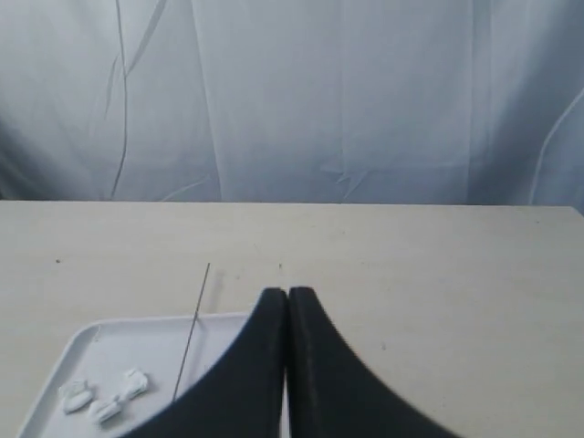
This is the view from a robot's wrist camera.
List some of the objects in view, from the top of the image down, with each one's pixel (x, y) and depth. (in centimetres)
white tray: [100, 352]; 47.1 cm
white crumpled piece: [136, 382]; 42.5 cm
white crumpled piece: [75, 395]; 41.7 cm
white crumpled piece: [100, 411]; 39.3 cm

